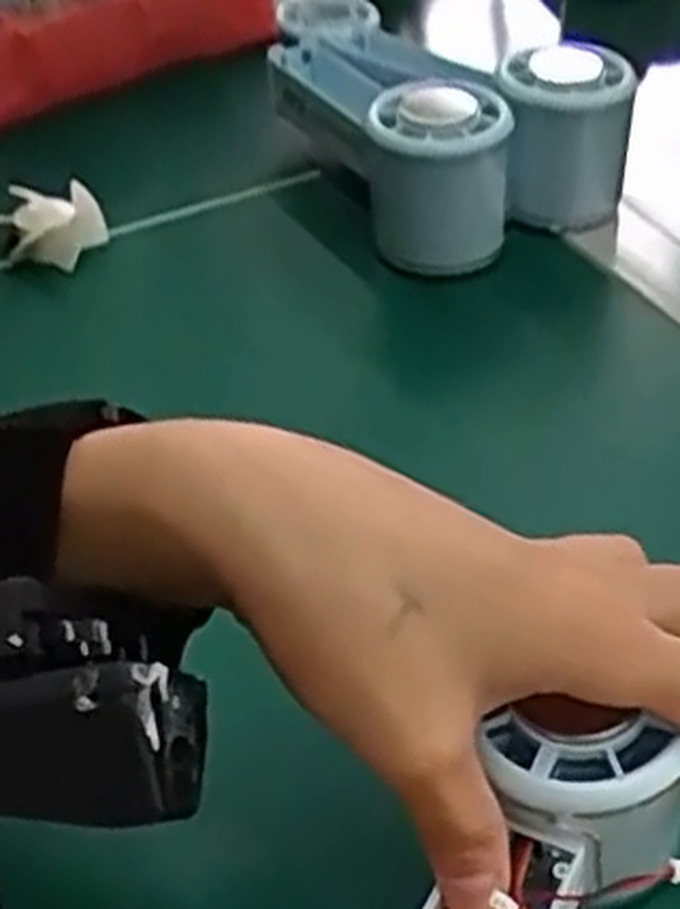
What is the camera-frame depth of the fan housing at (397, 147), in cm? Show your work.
Opposite edges: (311, 36), (480, 268)
Real size parallel to the image plane ≈ 12.4 cm
Apparent size = √((480 − 311)² + (268 − 36)²) = 287 px
Focal length ≈ 1240 px
Depth = focal length × real size / apparent size = 1240 × 12.4 / 287 = 53.6 cm
